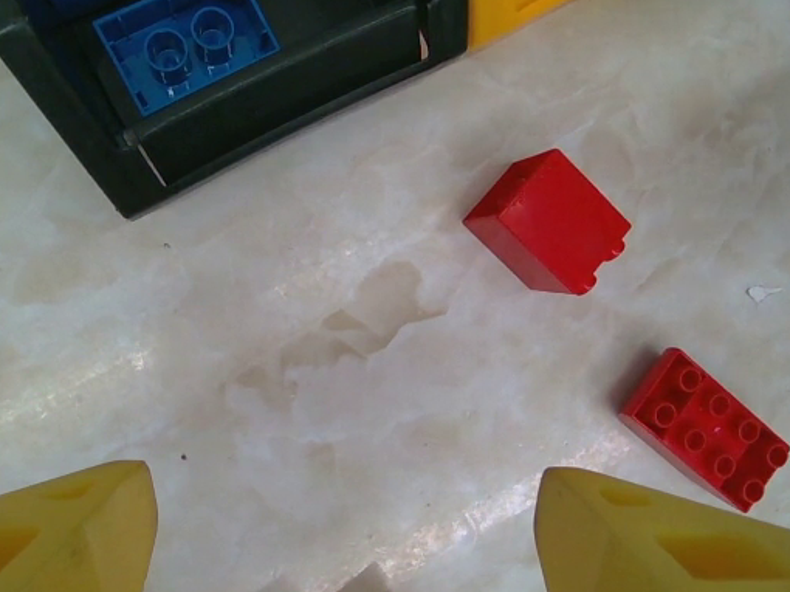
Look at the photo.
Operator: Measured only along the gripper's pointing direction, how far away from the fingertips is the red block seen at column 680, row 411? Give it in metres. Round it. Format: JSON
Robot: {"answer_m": 0.11}
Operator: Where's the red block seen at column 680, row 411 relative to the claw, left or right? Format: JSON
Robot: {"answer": "right"}
